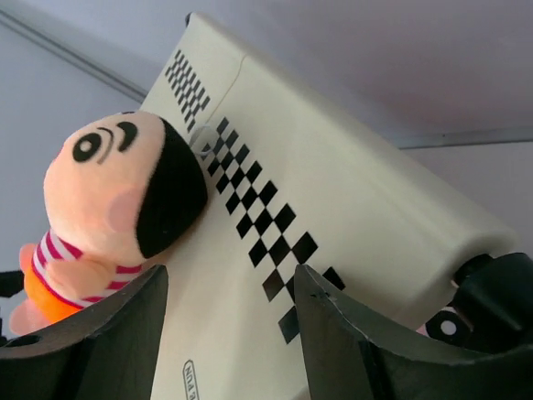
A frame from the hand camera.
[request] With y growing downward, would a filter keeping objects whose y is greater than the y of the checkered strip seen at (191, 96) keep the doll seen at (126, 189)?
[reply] yes
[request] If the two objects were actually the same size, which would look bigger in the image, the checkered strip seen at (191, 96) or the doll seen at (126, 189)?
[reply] the doll
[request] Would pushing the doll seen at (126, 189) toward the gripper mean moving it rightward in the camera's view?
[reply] yes
